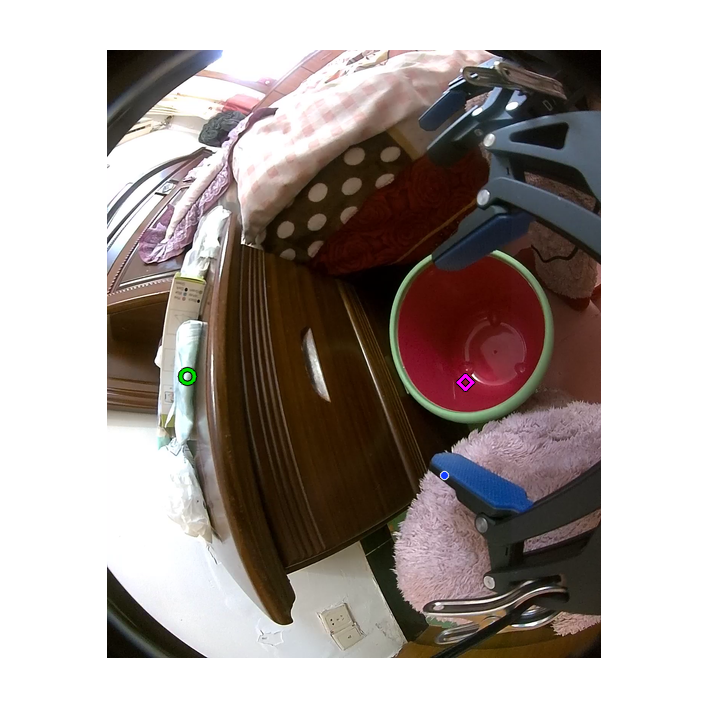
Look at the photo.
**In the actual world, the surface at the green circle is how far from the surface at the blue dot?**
Around 212 mm

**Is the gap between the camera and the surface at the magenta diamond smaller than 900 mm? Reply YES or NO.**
YES

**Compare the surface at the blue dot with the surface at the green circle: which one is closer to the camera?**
The surface at the blue dot

